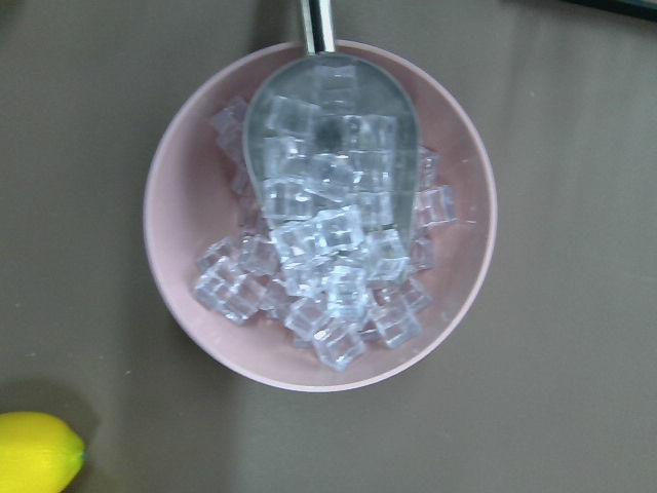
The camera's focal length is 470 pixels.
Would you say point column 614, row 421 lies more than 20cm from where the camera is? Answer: yes
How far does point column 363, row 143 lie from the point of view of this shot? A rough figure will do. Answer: It's about 28cm away.
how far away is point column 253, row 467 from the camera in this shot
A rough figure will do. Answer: Roughly 36cm from the viewpoint.
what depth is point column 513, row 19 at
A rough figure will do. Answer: Looks like 36cm.
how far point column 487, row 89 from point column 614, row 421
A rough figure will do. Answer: Somewhere around 28cm.
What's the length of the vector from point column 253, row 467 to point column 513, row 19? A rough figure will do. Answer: They're about 39cm apart.
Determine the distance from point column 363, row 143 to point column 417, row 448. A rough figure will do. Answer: I get 24cm.
